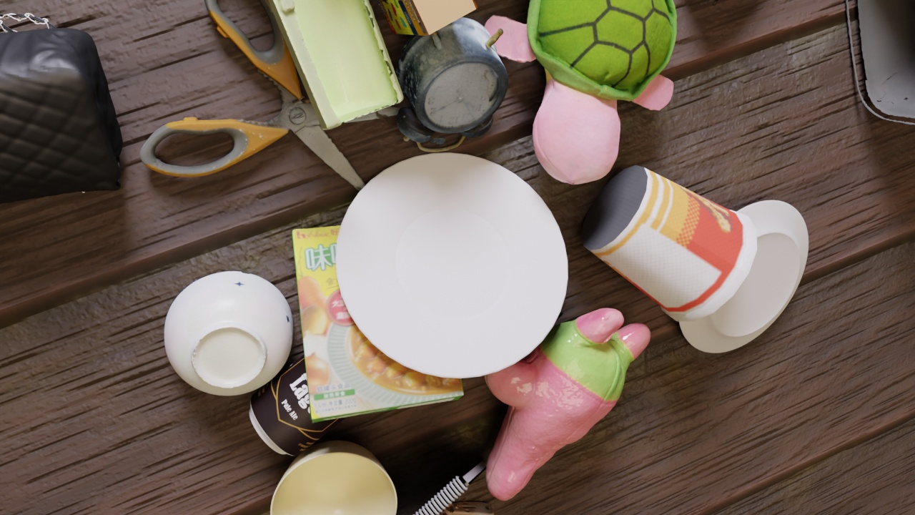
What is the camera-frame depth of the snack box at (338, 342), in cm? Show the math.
Edges: (338, 226), (359, 415)
Actual size across the view: about 16.9 cm
Apparent size = sqrt((359 - 338)^2 + (415 - 226)^2) = 190 px
Focal length: about 660 px
Depth = focal length * actual size / apparent size = 660 * 16.9 / 190 = 58.7 cm
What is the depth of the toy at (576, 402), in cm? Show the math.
Edges: (485, 476), (650, 331)
Actual size across the view: about 22.7 cm
Apparent size = sqrt((650 - 485)^2 + (476 - 331)^2) = 220 px
Depth = focal length * actual size / apparent size = 660 * 22.7 / 220 = 68.1 cm
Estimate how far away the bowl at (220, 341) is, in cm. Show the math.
Edges: (163, 333), (292, 333)
Actual size across the view: about 11.5 cm
Apparent size = 292 - 163 = 129 px
Depth = focal length * actual size / apparent size = 660 * 11.5 / 129 = 58.8 cm
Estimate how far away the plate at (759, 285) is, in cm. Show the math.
Edges: (788, 203), (708, 353)
Actual size across the view: about 19.0 cm
Apparent size = sqrt((788 - 708)^2 + (353 - 203)^2) = 170 px
Depth = focal length * actual size / apparent size = 660 * 19.0 / 170 = 73.8 cm
